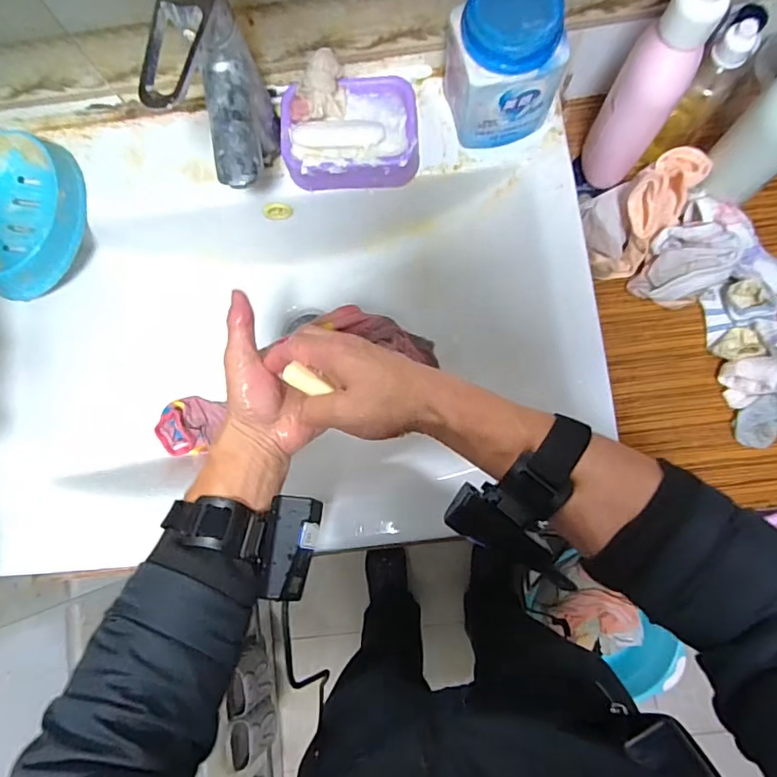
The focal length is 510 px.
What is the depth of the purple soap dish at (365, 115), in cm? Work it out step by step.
Opposite edges: (280, 133), (418, 133)
Actual span ≈ 13.0 cm
Apparent span = 418 - 280 = 138 px
Depth = focal length × actual span / apparent span = 510 × 13.0 / 138 = 48.0 cm
